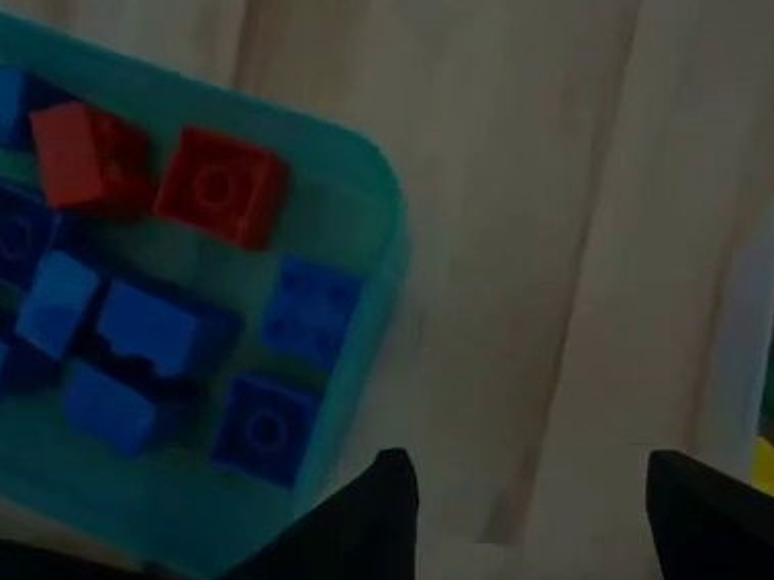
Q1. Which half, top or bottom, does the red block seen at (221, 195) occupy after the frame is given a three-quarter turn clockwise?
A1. bottom

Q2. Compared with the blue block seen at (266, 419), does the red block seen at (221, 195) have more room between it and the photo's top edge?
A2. no

